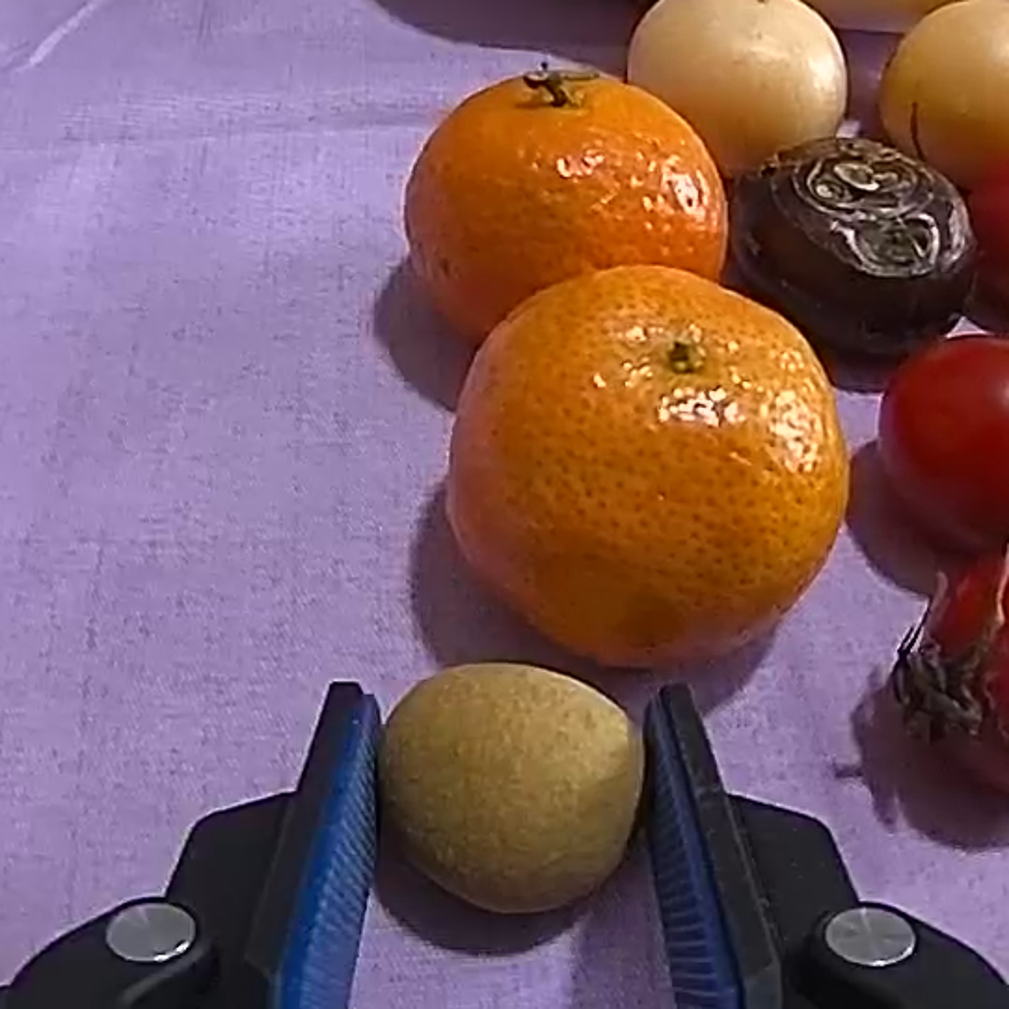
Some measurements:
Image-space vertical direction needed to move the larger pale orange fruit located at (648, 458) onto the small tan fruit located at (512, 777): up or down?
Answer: down
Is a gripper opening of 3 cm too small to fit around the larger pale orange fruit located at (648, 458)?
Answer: yep
